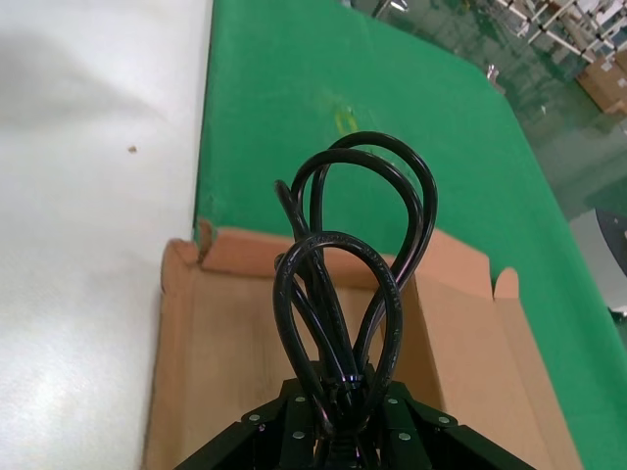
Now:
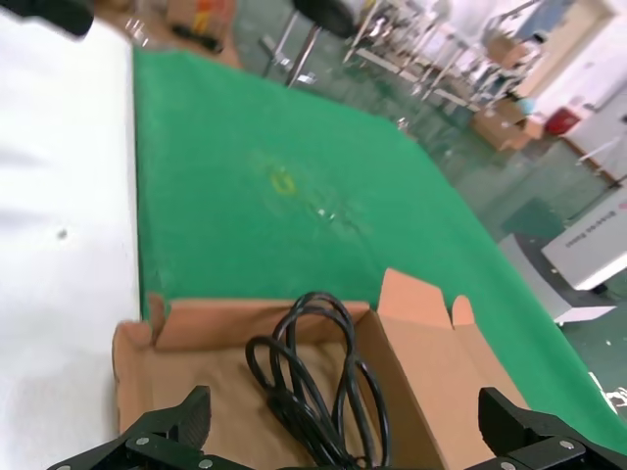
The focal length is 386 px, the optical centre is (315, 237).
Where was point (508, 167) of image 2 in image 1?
[613, 133]
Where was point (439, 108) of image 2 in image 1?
[546, 54]
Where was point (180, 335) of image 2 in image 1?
[223, 259]
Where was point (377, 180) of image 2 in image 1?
[449, 133]
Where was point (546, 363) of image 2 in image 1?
[586, 353]
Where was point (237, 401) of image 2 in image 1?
[266, 327]
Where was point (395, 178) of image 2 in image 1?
[469, 133]
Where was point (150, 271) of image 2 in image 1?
[205, 195]
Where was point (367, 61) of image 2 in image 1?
out of view
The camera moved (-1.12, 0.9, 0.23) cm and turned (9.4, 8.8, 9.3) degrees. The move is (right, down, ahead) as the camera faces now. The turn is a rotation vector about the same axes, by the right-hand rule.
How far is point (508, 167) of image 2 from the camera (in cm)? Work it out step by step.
Same point in image 1: (613, 133)
Lens distortion: small
Without the rotation = (613, 133) rotated by (-9.4, -8.8, -9.3) degrees = (507, 169)
Shift in y = 169 − 167 = 2 px, too small to triangulate
Depth ≈ 417.6 cm
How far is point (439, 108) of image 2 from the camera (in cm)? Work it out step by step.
Same point in image 1: (546, 54)
Lens distortion: small
Without the rotation = (546, 54) rotated by (-9.4, -8.8, -9.3) degrees = (438, 110)
Shift in y = 110 − 108 = 2 px, too small to triangulate
Depth ≈ 451.4 cm
